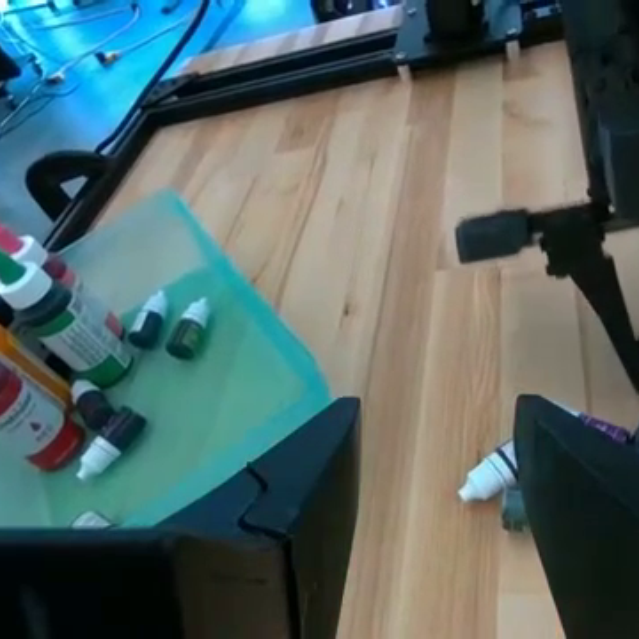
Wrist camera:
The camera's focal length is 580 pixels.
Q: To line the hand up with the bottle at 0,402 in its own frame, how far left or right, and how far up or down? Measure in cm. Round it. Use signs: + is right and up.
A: -23, -9
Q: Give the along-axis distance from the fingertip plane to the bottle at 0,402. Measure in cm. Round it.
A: 19
